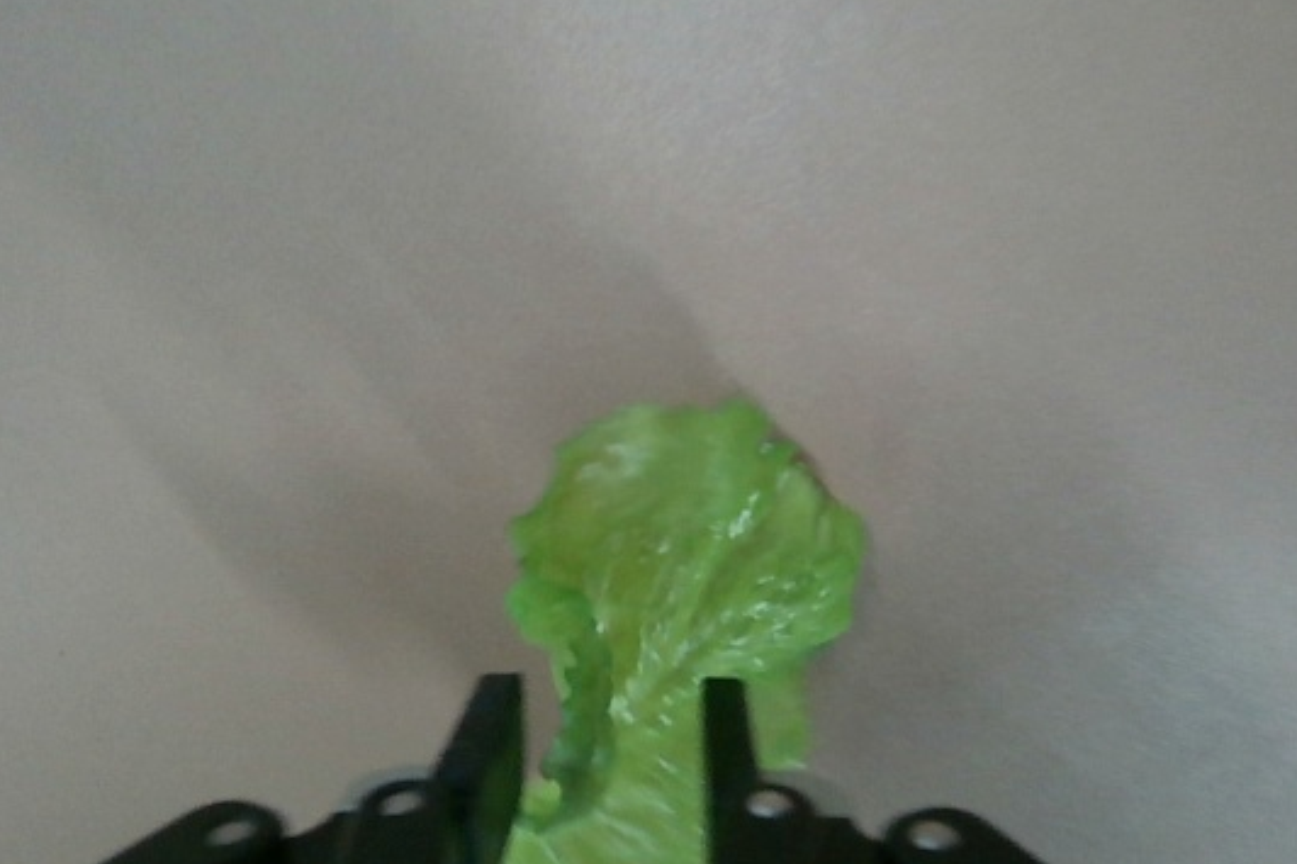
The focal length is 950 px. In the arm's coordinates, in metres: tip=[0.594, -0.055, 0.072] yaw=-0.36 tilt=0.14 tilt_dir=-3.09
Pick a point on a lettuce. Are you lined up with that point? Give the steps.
Lettuce: at (699, 543)
Going straight down, the gripper lands at: (620, 731)
Error right in the image ≈ 0.013 m
Error up in the image ≈ 0.030 m
Image right, in the arm's axes = (cos(yaw), sin(yaw)) = (cos(-0.36), sin(-0.36)) = (0.936, -0.352)
Image up, in the arm's axes = (-sin(yaw), cos(yaw)) = (0.352, 0.936)
Move = error right * image right + error up * image up = 0.013 * (0.936, -0.352) + 0.030 * (0.352, 0.936) = (0.023, 0.024) m
New position = tip + move = (0.594, -0.055) + (0.023, 0.024) = (0.617, -0.031) m
Length of the move = sqrt(0.023^2 + 0.024^2) = 0.033 m
Lined up (within 0.02 m)? 0.033 >= 0.02, so no
